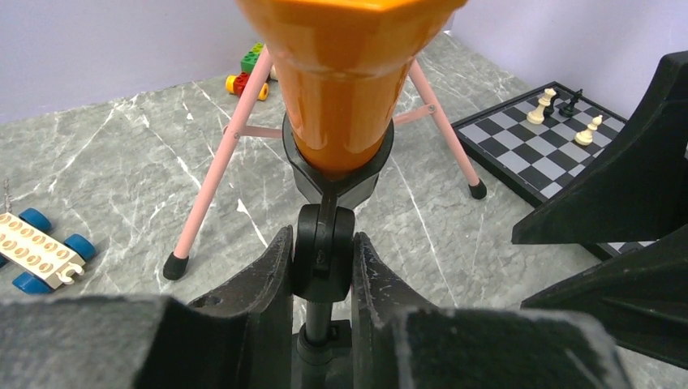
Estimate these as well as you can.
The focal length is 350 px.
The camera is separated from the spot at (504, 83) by 675 millimeters.
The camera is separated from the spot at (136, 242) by 368 millimeters.
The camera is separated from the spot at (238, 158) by 467 millimeters.
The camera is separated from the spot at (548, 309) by 159 millimeters.
